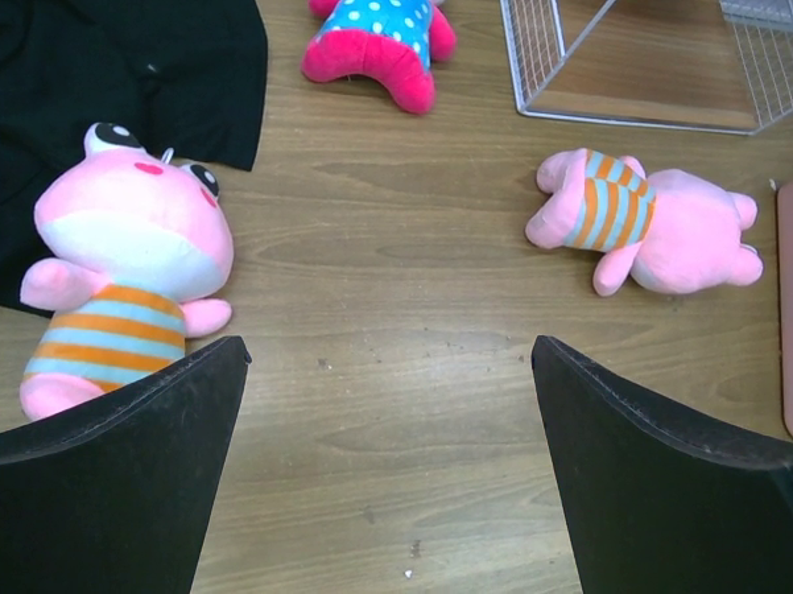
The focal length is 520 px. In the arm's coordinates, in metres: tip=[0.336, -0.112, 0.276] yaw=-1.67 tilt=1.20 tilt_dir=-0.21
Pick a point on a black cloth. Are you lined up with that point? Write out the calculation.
Black cloth: pixel (151, 46)
Going straight down, the gripper lands at: (305, 409)
Gap right in the image ~ -0.141 m
Gap up in the image ~ 0.278 m
Image right, in the arm's axes = (cos(yaw), sin(yaw)) = (cos(-1.67), sin(-1.67)) = (-0.099, -0.995)
Image up, in the arm's axes = (-sin(yaw), cos(yaw)) = (0.995, -0.099)
Move = gap right * image right + gap up * image up = -0.141 * (-0.099, -0.995) + 0.278 * (0.995, -0.099) = (0.291, 0.113) m
New position = tip + move = (0.336, -0.112) + (0.291, 0.113) = (0.627, 0.001) m
Length of the move = sqrt(0.291**2 + 0.113**2) = 0.312 m
Lined up (within 0.02 m)? 0.312 >= 0.02, so no
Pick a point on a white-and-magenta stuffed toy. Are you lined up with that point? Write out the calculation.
White-and-magenta stuffed toy: pixel (385, 29)
Going straight down, the gripper lands at: (305, 409)
Gap right in the image ~ 0.039 m
Gap up in the image ~ 0.288 m
Image right, in the arm's axes = (cos(yaw), sin(yaw)) = (cos(-1.67), sin(-1.67)) = (-0.099, -0.995)
Image up, in the arm's axes = (-sin(yaw), cos(yaw)) = (0.995, -0.099)
Move = gap right * image right + gap up * image up = 0.039 * (-0.099, -0.995) + 0.288 * (0.995, -0.099) = (0.283, -0.067) m
New position = tip + move = (0.336, -0.112) + (0.283, -0.067) = (0.619, -0.179) m
Length of the move = sqrt(0.283**2 + (-0.067)**2) = 0.291 m
Lined up (within 0.02 m)? 0.291 >= 0.02, so no
